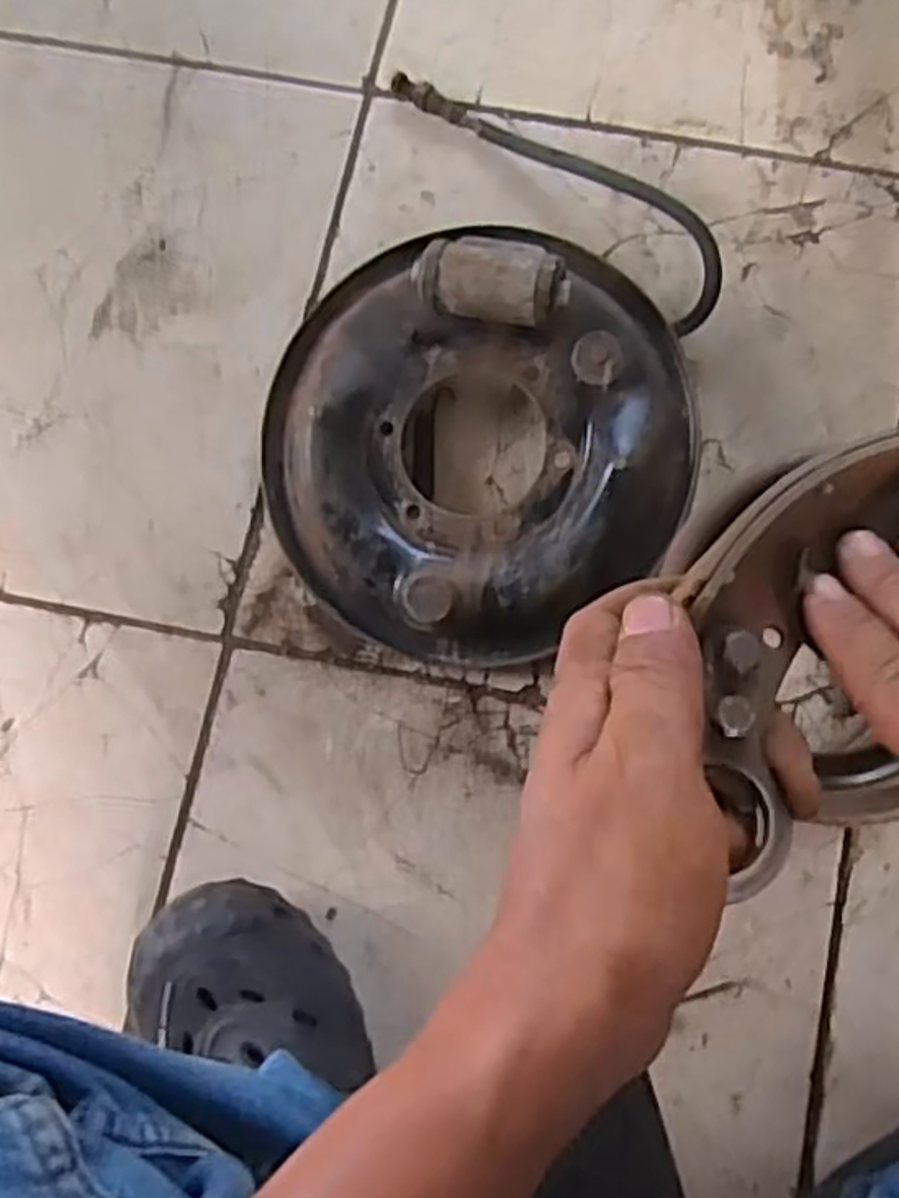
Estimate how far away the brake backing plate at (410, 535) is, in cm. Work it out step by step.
Edge pixels: (481, 225), (481, 669)
Actual size ≈ 28.3 cm
Size in pixels = 669 − 225 = 444 px
Focal length ≈ 990 px
Depth = focal length × actual size ÷ size in pixels = 990 × 28.3 ÷ 444 = 63.1 cm
